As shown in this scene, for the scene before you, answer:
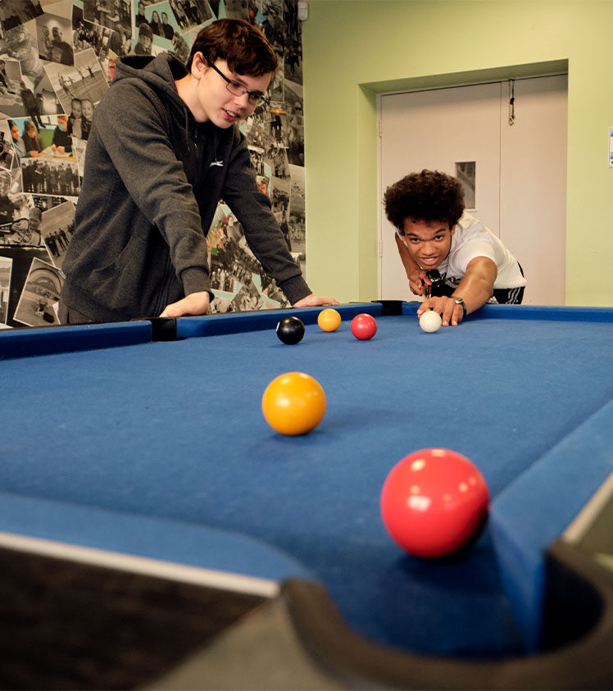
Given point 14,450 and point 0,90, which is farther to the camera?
point 0,90

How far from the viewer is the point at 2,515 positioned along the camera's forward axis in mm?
509

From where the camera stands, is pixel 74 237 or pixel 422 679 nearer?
pixel 422 679

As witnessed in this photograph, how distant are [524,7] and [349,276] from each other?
229 cm

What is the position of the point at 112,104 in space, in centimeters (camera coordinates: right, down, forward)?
(-64, -80, 223)

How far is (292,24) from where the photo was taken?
535cm

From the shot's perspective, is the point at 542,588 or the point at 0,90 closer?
the point at 542,588

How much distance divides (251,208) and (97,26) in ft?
5.67

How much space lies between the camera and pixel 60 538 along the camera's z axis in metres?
0.47

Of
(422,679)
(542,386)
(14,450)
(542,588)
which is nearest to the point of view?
(422,679)

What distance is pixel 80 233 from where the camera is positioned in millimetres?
2439

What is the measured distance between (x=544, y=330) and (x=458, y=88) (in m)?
3.48

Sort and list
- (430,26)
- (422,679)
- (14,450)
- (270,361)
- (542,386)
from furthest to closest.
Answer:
1. (430,26)
2. (270,361)
3. (542,386)
4. (14,450)
5. (422,679)

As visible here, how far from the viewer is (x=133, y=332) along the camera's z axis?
1946 mm

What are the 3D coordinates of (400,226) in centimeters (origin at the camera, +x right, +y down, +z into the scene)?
(48, -61, 344)

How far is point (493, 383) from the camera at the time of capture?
1.30m

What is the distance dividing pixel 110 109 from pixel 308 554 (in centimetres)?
204

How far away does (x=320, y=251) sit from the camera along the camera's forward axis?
5656 millimetres

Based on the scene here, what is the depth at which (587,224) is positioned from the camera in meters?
4.66

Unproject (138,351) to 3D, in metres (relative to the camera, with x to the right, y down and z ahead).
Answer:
(-0.45, 0.02, 1.80)

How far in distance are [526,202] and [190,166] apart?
3293mm

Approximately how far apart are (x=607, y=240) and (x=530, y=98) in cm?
124

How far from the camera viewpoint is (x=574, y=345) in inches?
74.3
